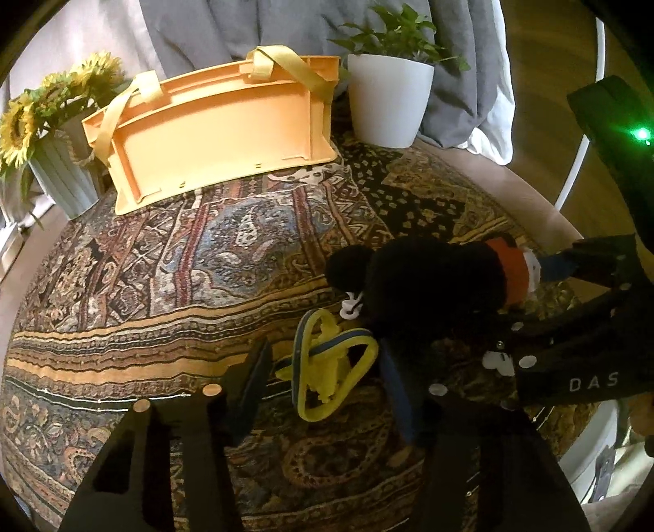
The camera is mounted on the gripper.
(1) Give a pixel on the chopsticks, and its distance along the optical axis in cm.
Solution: I don't see any chopsticks in this image.
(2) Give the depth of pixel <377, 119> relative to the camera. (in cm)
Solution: 32.6 cm
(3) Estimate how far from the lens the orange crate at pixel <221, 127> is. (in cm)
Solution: 21.8 cm
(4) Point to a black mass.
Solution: <429, 278>
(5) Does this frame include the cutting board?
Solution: nope
